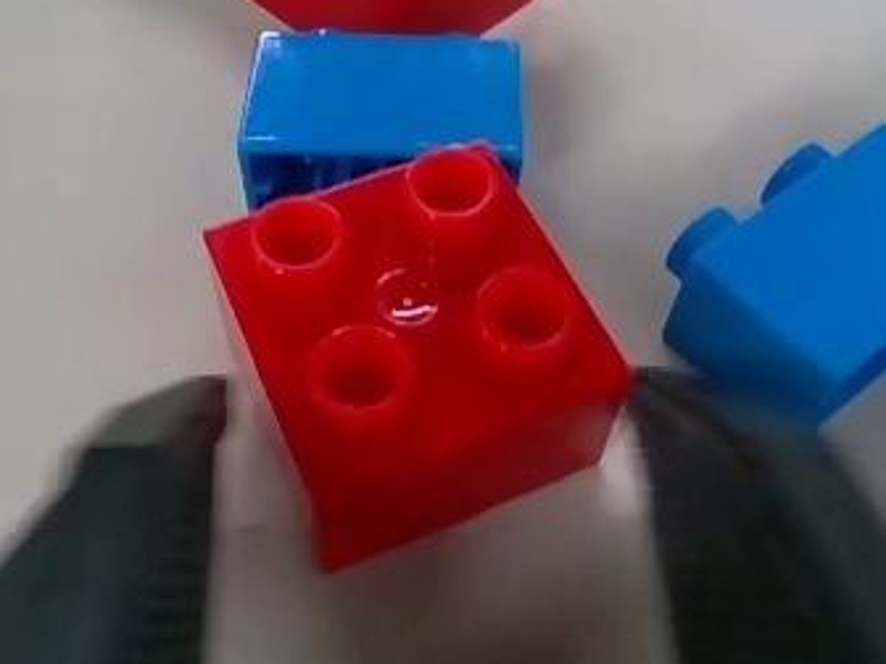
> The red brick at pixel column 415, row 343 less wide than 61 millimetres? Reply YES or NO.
YES
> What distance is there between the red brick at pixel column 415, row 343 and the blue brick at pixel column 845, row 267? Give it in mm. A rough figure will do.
That's roughly 44 millimetres.
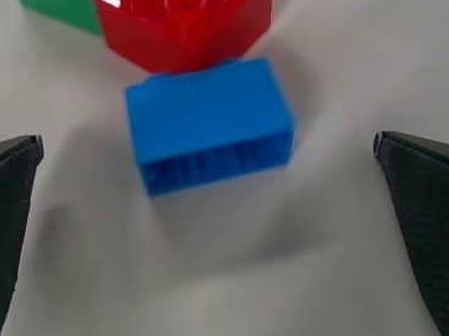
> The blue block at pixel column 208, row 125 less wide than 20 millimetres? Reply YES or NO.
NO
